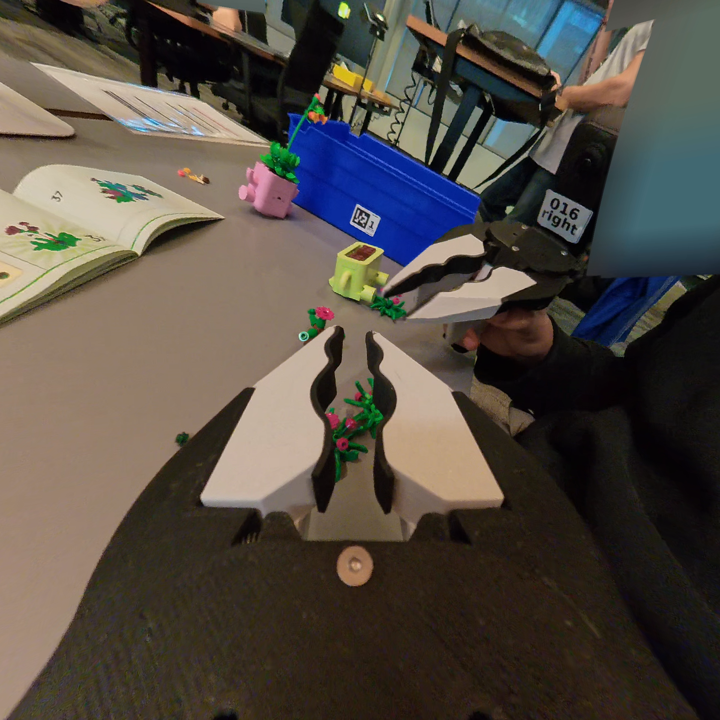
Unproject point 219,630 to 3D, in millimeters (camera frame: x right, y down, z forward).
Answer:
(-20, 39, 43)

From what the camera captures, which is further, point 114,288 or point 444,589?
point 114,288

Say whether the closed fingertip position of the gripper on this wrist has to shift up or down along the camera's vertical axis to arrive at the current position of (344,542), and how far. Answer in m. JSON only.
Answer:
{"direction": "down", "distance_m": 0.047}

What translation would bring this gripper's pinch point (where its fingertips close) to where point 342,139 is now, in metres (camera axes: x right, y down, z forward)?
(-0.031, -0.382, 0.390)

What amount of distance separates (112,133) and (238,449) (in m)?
0.531

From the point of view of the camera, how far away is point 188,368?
0.652ft

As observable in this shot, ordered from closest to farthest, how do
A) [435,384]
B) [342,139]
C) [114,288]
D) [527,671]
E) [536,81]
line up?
[527,671]
[435,384]
[114,288]
[342,139]
[536,81]

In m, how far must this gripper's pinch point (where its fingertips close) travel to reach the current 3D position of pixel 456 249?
0.126

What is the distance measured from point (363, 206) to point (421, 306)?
11.73 inches

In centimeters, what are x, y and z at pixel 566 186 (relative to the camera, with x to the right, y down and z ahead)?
(14.9, -12.5, 21.8)

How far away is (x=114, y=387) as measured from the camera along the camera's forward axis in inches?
6.77

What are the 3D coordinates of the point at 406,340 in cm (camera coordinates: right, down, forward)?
(5.0, -2.1, 32.4)

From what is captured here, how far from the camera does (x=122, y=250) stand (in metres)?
0.232

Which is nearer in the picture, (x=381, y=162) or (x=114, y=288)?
(x=114, y=288)

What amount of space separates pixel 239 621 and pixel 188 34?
9.424ft

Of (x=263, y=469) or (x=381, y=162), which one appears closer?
(x=263, y=469)

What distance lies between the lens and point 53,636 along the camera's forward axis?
0.105 m

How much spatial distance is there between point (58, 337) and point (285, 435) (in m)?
0.191

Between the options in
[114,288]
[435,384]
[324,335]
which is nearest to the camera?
[435,384]

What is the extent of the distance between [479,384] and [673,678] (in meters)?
0.235

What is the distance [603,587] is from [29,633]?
0.173 meters

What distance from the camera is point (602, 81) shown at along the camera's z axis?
1202 mm

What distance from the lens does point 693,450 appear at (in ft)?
0.603

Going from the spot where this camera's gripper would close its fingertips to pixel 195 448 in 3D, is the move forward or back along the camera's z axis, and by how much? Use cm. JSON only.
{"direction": "back", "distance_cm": 7.7}

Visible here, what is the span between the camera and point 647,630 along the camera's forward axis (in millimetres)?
137

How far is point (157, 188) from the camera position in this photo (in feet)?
1.090

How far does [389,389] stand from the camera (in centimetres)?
9.9
